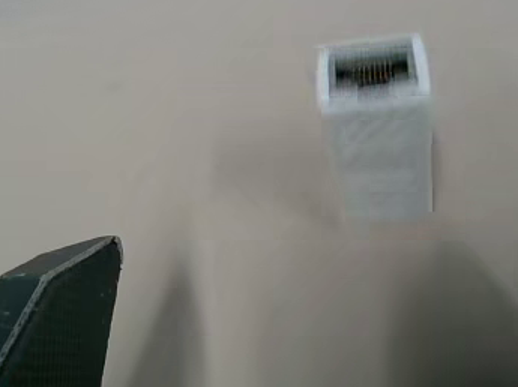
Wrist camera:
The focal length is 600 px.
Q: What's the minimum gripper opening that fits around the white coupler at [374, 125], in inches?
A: 0.7 in
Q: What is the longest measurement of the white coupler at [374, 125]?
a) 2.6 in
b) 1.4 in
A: b
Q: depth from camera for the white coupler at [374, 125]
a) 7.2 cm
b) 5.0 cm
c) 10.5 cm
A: c
